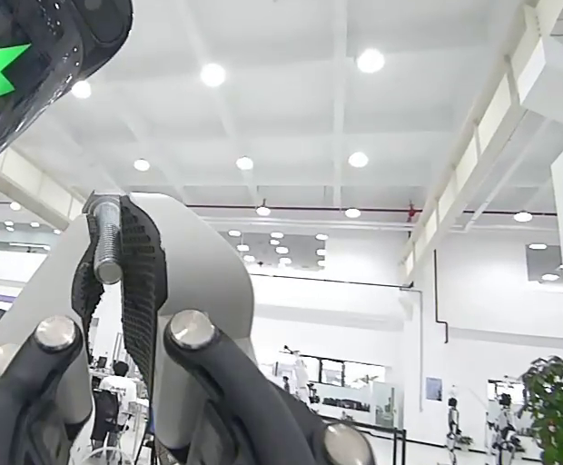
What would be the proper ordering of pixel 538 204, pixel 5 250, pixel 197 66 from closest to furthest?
1. pixel 197 66
2. pixel 5 250
3. pixel 538 204

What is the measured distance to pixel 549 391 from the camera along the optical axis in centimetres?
538.8

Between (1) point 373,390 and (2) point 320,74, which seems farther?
(1) point 373,390

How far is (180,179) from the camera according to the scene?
27.194ft

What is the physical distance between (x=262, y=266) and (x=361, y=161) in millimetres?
2826

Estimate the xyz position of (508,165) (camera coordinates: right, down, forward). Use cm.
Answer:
(331.4, -100.8, 760.7)

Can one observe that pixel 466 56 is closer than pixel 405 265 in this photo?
Yes

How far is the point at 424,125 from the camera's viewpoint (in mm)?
7257

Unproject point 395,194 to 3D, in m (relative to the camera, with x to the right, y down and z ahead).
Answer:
(2.022, -0.710, 9.071)

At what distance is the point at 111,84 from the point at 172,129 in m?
1.267

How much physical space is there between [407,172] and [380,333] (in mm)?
2946

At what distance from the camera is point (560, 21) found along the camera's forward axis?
511.6 centimetres

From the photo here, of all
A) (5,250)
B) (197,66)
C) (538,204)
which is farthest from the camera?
(538,204)

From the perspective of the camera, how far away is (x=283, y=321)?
878.1 centimetres

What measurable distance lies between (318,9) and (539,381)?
477.3cm

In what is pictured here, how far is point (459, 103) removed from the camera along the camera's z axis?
22.565ft

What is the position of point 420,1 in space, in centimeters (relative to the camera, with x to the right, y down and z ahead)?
(152.0, -259.4, 537.2)

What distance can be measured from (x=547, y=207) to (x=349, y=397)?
4.782 m

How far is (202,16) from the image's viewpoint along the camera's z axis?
5.216 metres

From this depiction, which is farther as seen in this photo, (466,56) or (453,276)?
(453,276)

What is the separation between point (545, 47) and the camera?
5.301 m

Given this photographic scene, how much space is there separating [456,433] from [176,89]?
7.170 metres

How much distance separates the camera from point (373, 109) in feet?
22.529
